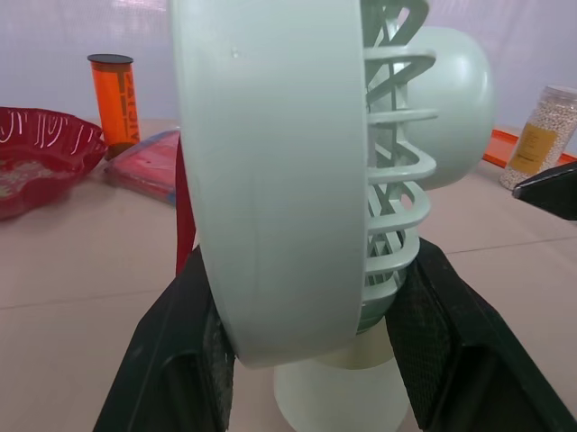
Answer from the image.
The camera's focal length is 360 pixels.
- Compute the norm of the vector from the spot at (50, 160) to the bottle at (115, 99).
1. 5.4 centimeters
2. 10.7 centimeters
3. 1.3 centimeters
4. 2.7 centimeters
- 2
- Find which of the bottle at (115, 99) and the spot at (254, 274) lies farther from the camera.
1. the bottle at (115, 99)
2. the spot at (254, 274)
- 1
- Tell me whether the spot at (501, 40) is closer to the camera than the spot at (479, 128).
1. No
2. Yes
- 1
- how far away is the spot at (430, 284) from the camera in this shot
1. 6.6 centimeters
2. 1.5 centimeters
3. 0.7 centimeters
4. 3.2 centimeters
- 1
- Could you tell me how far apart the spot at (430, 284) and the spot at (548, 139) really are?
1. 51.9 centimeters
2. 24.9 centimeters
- 1
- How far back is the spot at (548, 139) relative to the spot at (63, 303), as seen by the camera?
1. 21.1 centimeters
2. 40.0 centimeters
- 1
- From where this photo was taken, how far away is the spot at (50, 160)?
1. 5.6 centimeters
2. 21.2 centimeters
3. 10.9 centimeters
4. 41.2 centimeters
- 4
